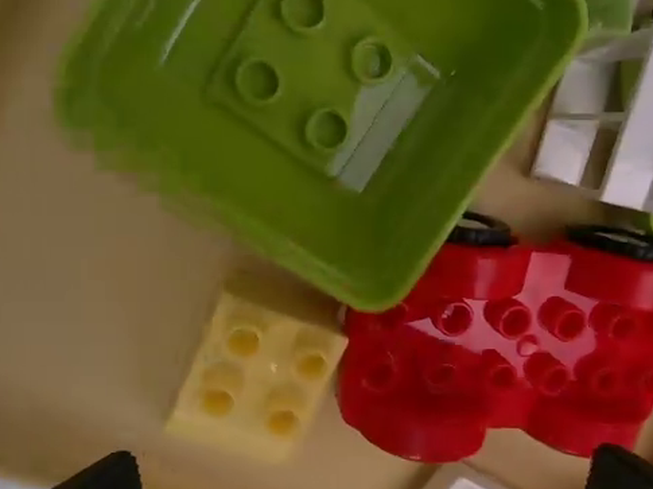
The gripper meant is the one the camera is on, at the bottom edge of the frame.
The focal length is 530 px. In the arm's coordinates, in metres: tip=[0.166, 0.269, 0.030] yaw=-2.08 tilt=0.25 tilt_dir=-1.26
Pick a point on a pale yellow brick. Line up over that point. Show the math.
Pale yellow brick: pixel (260, 375)
Spot straight below the gripper: (335, 368)
Gap right in the picture ≈ -0.019 m
Gap up in the picture ≈ 0.000 m
Picture right, in the arm's axes = (cos(yaw), sin(yaw)) = (cos(-2.08), sin(-2.08)) = (-0.487, -0.873)
Picture up, in the arm's axes = (-sin(yaw), cos(yaw)) = (0.873, -0.487)
Move = gap right × picture right + gap up × picture up = -0.019 × (-0.487, -0.873) + 0.000 × (0.873, -0.487) = (0.009, 0.017) m
Goal = tip + move = (0.166, 0.269) + (0.009, 0.017) = (0.175, 0.286) m
Length of the move = √(0.009² + 0.017²) = 0.019 m
Lined up to begin with (within 0.02 m)? 0.019 < 0.02, so yes
